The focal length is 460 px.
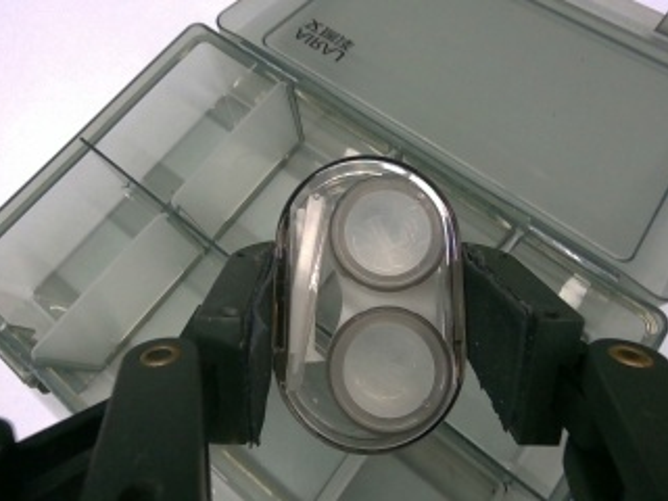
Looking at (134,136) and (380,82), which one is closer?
(134,136)

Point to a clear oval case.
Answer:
[368, 303]

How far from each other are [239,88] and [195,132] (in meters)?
0.029

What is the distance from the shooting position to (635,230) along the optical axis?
173 mm

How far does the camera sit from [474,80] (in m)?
0.203

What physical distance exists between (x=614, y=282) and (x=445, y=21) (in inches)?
5.68

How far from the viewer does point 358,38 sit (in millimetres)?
212

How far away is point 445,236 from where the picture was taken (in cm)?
8.7

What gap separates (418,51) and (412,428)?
7.06 inches

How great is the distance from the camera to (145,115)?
0.178 meters

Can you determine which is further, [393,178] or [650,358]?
[393,178]

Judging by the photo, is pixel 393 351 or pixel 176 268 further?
pixel 176 268

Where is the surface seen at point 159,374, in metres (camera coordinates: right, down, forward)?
(-0.023, 0.017, 0.060)

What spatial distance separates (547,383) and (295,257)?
0.049m

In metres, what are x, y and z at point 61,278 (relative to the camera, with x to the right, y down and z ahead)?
(-0.115, 0.012, 0.189)

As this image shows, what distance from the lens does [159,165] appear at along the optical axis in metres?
0.202

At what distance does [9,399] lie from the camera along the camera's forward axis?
0.574 ft

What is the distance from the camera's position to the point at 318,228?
0.293 ft
